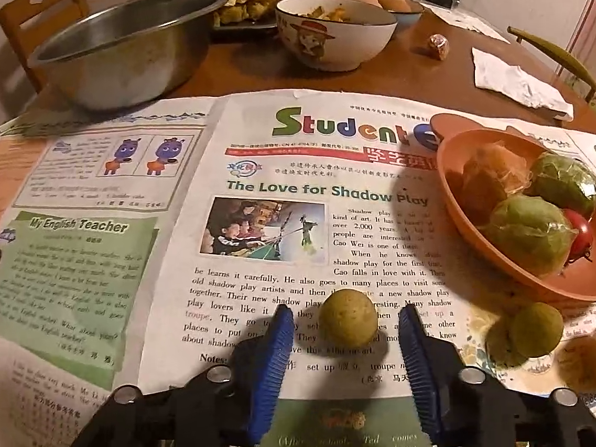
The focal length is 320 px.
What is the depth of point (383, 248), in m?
0.160
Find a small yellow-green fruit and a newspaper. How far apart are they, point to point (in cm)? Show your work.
Small yellow-green fruit: at (347, 328), depth ~ 11.3 cm
Newspaper: at (83, 270), depth ~ 12.3 cm
Gap across the image ~ 13.4 cm
Depth gap = 12.3 - 11.3 = 1.0 cm
Total distance = sqrt(gap across the image**2 + depth gap**2) = sqrt(13.4**2 + 1.0**2) = 13.4 cm
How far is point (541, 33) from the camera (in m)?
1.120
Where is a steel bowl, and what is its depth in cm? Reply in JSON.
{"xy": [130, 44], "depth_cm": 15.1}
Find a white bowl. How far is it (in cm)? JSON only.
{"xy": [334, 31], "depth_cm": 22.3}
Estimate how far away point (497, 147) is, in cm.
16.4
